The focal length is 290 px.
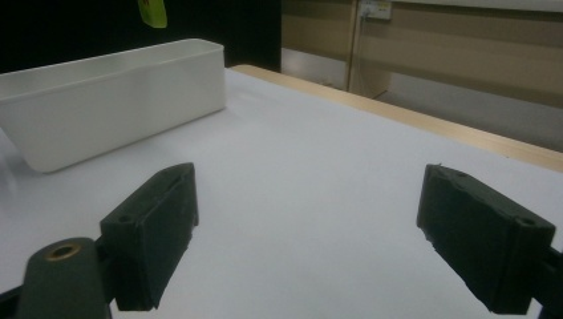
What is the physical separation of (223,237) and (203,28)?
1042 mm

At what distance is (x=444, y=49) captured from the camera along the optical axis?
1456mm

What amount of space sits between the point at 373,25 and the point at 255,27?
30.02 inches

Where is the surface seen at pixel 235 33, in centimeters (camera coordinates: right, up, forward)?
(-19.0, 52.7, 121.0)

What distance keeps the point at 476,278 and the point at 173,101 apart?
392mm

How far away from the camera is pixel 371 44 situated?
5.598ft

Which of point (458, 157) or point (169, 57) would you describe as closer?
point (458, 157)

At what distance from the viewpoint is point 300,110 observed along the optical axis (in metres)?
0.458

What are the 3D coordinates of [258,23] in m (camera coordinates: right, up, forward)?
(-0.101, 0.602, 1.273)

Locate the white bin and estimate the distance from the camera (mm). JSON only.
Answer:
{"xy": [113, 93], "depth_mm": 339}

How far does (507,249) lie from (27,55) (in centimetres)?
104.6

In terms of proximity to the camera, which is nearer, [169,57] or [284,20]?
[169,57]

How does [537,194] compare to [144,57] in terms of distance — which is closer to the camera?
[537,194]

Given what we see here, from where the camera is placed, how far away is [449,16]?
137.4 cm

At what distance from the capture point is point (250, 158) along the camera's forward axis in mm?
351

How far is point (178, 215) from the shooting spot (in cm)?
7.8

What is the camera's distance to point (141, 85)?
35.7 centimetres

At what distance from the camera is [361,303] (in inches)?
7.93
